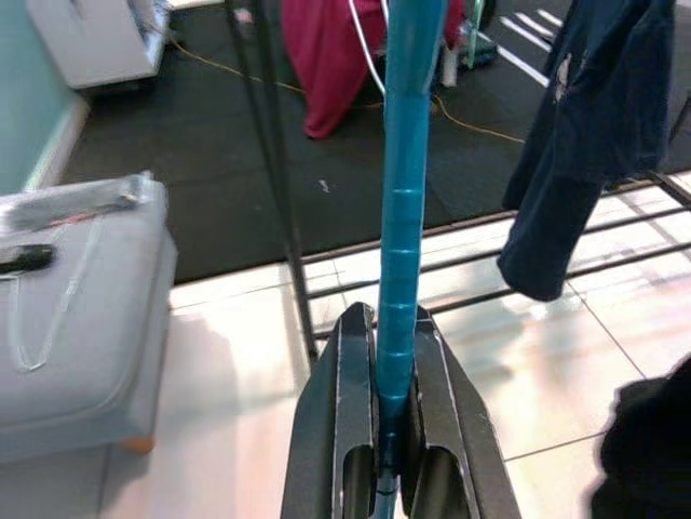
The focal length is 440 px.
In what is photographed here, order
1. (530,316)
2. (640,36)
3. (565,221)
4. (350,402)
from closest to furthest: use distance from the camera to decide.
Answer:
(350,402)
(640,36)
(565,221)
(530,316)

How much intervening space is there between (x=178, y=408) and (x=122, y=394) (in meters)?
0.221

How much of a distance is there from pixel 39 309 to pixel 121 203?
279 millimetres

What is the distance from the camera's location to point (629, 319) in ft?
3.120

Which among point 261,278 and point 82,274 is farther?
point 261,278

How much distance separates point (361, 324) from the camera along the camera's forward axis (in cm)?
8.8

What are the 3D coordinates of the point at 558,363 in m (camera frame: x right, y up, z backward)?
(0.424, -0.218, -0.887)

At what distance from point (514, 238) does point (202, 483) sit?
0.737 m

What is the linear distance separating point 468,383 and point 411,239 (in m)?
0.030

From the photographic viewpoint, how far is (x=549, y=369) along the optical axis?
0.881 metres

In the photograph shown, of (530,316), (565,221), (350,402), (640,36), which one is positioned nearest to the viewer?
(350,402)

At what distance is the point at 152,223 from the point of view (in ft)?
2.937

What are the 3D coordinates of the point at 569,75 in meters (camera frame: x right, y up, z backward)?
(0.325, 0.269, -0.645)

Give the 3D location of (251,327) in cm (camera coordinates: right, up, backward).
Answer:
(-22.8, -16.1, -100.7)

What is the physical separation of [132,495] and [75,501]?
104 millimetres

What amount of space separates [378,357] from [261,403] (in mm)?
868

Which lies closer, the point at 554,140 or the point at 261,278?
the point at 554,140

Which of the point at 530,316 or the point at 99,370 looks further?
the point at 530,316

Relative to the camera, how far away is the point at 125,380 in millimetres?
685

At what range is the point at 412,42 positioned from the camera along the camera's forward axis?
0.212ft

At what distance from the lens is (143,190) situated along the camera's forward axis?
91.5cm

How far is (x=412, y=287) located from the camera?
0.067 m

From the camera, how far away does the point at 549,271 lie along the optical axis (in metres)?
0.787
